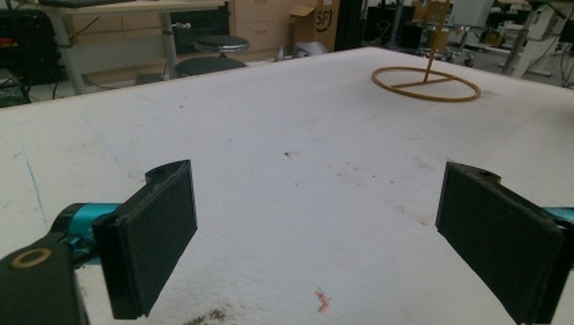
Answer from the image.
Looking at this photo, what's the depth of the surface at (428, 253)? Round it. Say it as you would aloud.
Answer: seventeen centimetres
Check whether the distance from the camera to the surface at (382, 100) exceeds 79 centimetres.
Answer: no
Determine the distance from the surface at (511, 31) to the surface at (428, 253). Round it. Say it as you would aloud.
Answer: five hundred ten centimetres
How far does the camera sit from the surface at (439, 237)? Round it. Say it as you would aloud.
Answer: eighteen centimetres
